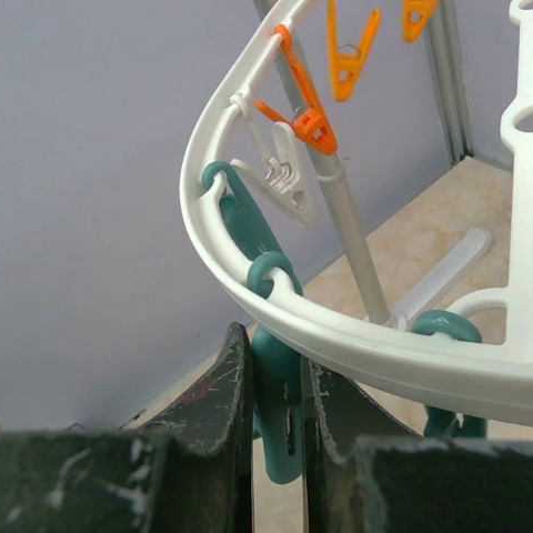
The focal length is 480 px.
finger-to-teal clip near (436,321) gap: 6.1 cm
